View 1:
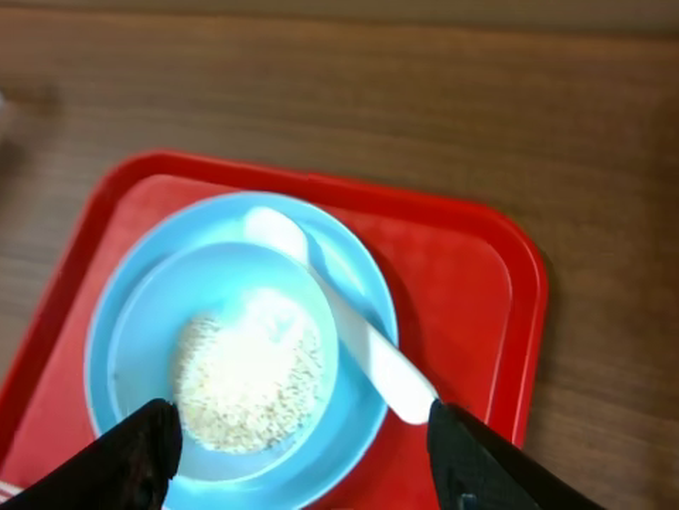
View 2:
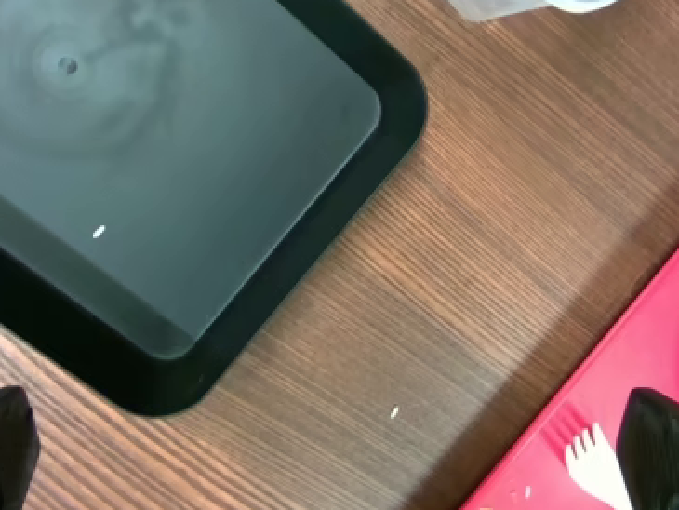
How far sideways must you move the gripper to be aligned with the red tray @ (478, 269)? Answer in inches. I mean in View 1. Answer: right: 3.9 inches
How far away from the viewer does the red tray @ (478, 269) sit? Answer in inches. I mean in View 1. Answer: about 10.3 inches
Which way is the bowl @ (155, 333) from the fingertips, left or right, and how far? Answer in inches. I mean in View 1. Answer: left: 3.4 inches
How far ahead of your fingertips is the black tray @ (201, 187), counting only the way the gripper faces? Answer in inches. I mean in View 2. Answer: about 7.2 inches
